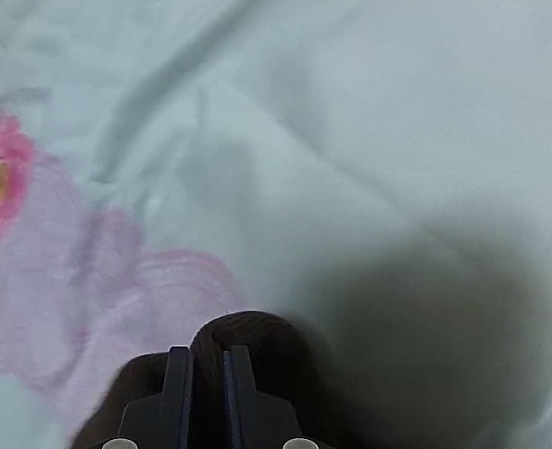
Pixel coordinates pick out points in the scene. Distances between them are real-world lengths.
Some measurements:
From the spot at (92, 364), how far is the spot at (289, 17)? Answer in a sentence.
The segment joining the spot at (92, 364) and the spot at (289, 17) has a length of 0.180 m.

Tell me how far into the scene the spot at (92, 364) sits, measured from the camera. Answer in a sentence.
The distance from the camera to the spot at (92, 364) is 0.209 m.

What distance separates the spot at (289, 17) from the camera? Answer in a sentence.
From where the picture was taken, the spot at (289, 17) is about 0.150 m away.

I'd like the distance from the camera to the spot at (106, 194). Answer in a sentence.
The distance between the lens and the spot at (106, 194) is 0.205 m.

Please give distance of the spot at (141, 109) from the spot at (355, 63). Answer in a sentence.
The actual distance between the spot at (141, 109) and the spot at (355, 63) is close to 0.099 m.

What distance separates the spot at (219, 178) from the spot at (449, 13)? Reply in plain English.
Straight-line distance, the spot at (219, 178) to the spot at (449, 13): 0.101 m.

Looking at this photo, what's the depth of the spot at (141, 109)? Answer in a sentence.
The estimated depth of the spot at (141, 109) from the camera is 0.193 m.

